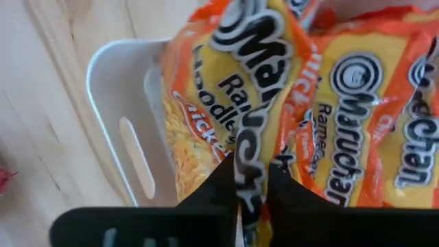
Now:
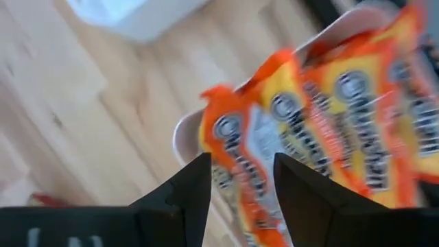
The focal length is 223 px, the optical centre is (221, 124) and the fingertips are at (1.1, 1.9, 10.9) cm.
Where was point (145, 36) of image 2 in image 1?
out of view
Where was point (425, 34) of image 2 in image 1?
out of view
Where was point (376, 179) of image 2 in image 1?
[335, 197]
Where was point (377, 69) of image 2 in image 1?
[398, 61]
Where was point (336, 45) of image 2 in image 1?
[349, 19]
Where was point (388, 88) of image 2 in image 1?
[398, 91]
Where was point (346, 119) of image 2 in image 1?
[331, 114]
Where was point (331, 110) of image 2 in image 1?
[318, 96]
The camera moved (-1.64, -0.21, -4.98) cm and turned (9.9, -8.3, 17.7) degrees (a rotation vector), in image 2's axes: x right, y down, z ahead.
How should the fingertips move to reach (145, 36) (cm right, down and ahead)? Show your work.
Same point in image 1: out of view, so can't triangulate
Depth ≈ 22.4 cm
Right of the camera ≈ -7.8 cm
Down from the camera ≈ -9.0 cm
Offset = (right, down, depth) - fingertips = (-7.8, -9.0, 22.4) - (1.1, 1.9, 10.9) = (-8.9, -10.9, 11.5) cm
Between the fingers? no
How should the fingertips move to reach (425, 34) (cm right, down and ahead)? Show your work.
Same point in image 1: out of view, so can't triangulate
Depth ≈ 15.3 cm
Right of the camera ≈ 14.2 cm
Down from the camera ≈ -6.3 cm
Offset = (right, down, depth) - fingertips = (14.2, -6.3, 15.3) - (1.1, 1.9, 10.9) = (13.1, -8.2, 4.4) cm
Between the fingers? no
